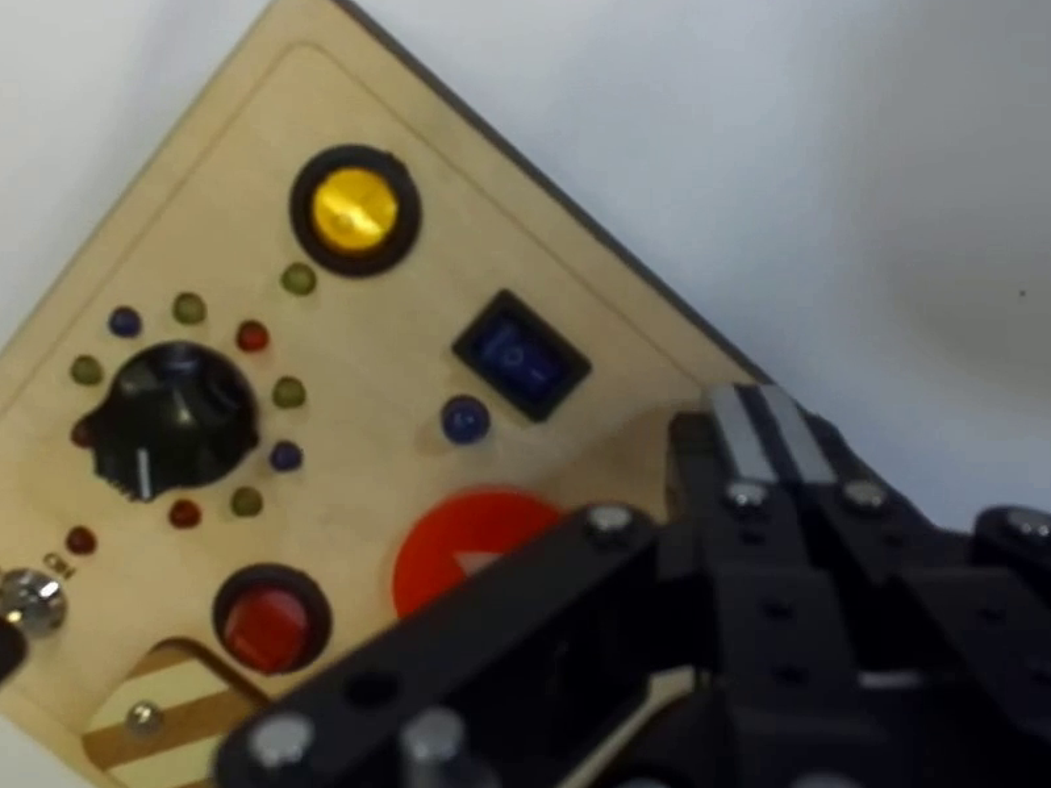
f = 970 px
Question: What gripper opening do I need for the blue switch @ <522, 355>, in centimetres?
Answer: Roughly 2.1cm.

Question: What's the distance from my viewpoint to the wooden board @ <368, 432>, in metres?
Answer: Roughly 0.173m from the viewpoint.

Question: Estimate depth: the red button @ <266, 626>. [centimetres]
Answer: It's 17.6cm away.

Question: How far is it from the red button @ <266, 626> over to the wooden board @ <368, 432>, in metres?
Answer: Around 0.041m, point to point.

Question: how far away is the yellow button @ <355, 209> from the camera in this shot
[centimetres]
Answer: That's 16.3cm.

